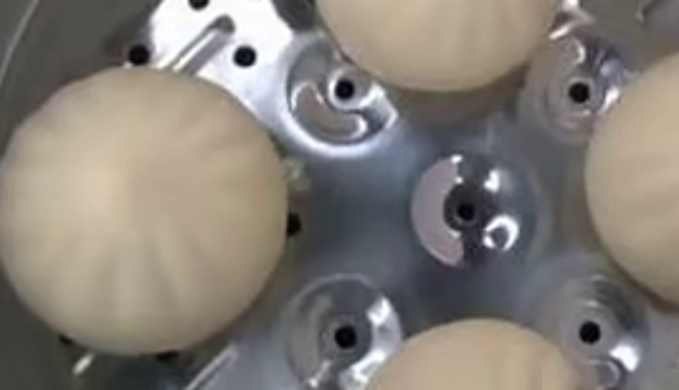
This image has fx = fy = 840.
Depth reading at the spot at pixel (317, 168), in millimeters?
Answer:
251 mm, roughly.
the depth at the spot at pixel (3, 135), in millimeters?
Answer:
I'd say 249 mm.
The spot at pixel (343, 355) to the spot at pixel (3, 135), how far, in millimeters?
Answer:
Best guess: 115 mm.
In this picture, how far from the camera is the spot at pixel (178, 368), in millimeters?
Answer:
The camera is 241 mm from the spot at pixel (178, 368).
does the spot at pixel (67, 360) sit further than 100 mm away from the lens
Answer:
Yes
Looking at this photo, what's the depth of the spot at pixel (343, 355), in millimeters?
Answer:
The depth is 241 mm.
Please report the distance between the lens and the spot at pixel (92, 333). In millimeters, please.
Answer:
Depth: 221 mm.
